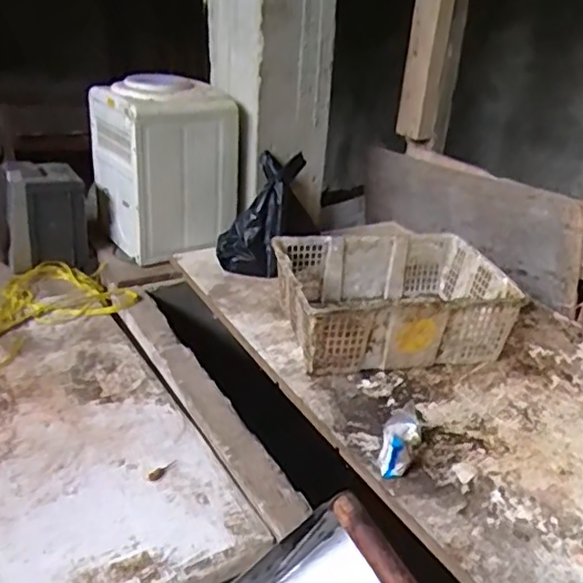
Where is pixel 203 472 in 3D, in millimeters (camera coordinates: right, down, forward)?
(-146, 300, 1031)

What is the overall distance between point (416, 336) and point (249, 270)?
0.509 m

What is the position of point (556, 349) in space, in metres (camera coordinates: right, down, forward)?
(0.592, 0.130, 1.388)

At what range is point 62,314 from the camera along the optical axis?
144.0 cm

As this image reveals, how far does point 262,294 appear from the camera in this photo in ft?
5.071

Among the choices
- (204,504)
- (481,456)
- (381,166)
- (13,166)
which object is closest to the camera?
(204,504)

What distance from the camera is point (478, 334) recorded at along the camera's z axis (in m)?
1.295

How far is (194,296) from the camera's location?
1665mm

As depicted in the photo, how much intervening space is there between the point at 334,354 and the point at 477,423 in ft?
0.972

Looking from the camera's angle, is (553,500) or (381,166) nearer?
(553,500)

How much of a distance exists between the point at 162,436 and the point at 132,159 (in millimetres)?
752

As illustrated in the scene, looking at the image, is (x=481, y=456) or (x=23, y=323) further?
(x=23, y=323)

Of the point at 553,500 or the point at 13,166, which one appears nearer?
the point at 553,500

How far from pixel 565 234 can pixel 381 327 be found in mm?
614

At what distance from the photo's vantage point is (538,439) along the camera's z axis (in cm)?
111.9

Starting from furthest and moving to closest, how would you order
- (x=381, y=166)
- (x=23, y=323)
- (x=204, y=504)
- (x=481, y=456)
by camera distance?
(x=381, y=166), (x=23, y=323), (x=481, y=456), (x=204, y=504)

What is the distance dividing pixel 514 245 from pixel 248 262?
711 mm

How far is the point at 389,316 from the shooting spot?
1.218 metres

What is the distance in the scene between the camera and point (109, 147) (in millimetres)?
1667

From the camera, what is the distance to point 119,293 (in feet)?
5.098

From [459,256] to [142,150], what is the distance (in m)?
0.828

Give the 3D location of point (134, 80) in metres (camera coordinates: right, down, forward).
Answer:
(-0.425, -0.572, 1.687)

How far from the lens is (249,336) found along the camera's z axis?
1348 millimetres
